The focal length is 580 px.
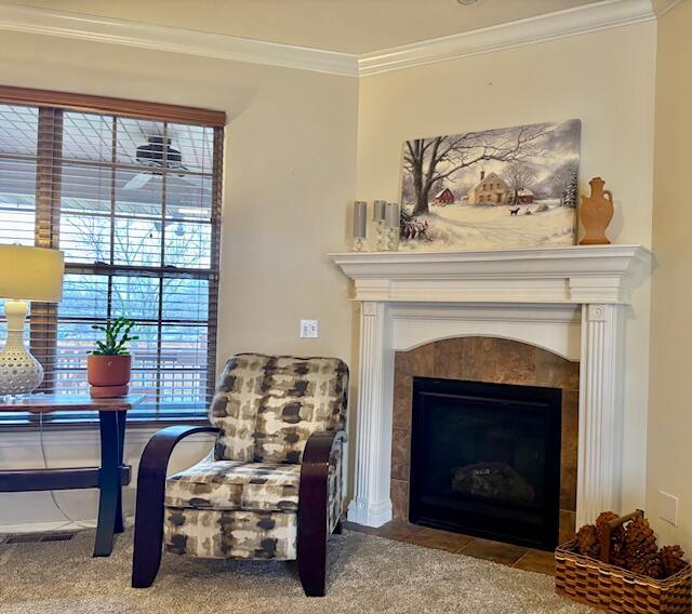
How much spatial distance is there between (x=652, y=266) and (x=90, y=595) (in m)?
2.73

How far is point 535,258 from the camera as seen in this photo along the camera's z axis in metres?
2.65

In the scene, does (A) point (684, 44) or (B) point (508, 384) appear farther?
(B) point (508, 384)

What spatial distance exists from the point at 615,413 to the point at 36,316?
9.61 feet

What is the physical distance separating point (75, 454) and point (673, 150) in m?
3.26

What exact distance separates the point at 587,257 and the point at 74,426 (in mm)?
2682

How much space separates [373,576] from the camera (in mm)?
2477

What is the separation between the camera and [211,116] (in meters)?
3.27

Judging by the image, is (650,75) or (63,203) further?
(63,203)

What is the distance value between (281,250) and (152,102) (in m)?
1.07

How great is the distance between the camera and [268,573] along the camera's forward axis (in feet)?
8.12

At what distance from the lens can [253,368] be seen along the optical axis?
3.01 meters

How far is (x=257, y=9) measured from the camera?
2867 mm

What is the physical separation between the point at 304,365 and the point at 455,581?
1222mm

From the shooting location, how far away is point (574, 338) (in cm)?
276

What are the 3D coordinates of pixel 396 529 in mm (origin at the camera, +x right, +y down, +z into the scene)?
(268, 1182, 3088)

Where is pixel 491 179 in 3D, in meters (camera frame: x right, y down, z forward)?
(0.74, -0.65, 2.96)

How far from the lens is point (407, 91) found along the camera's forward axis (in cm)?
324

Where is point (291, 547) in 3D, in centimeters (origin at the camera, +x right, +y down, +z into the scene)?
(-21, 94, 226)

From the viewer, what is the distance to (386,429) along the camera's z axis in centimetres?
323

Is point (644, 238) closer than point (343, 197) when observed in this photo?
Yes
